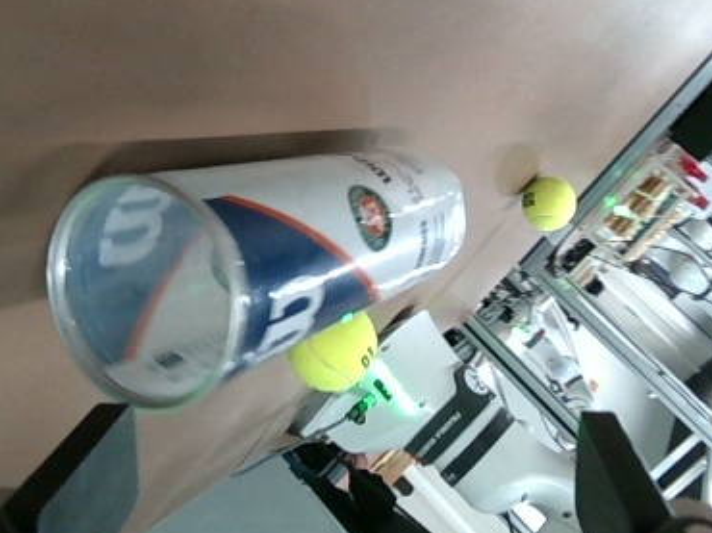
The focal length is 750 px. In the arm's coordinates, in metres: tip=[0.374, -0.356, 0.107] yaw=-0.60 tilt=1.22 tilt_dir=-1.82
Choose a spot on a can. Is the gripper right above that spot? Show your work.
Can: at (187, 276)
Where the gripper would land: (48, 106)
Offset right in the image ~ -0.004 m
Offset up in the image ~ -0.066 m
Image right, in the arm's axes = (cos(yaw), sin(yaw)) = (cos(-0.60), sin(-0.60)) = (0.825, -0.565)
Image up, in the arm's axes = (-sin(yaw), cos(yaw)) = (0.565, 0.825)
Move = offset right * image right + offset up * image up = -0.004 * (0.825, -0.565) + (-0.066) * (0.565, 0.825) = (-0.041, -0.052) m
Target = tip + move = (0.374, -0.356) + (-0.041, -0.052) = (0.333, -0.408) m
Distance to move = sqrt((-0.041)**2 + (-0.052)**2) = 0.066 m
Lined up (within 0.02 m)? 0.066 >= 0.02, so no
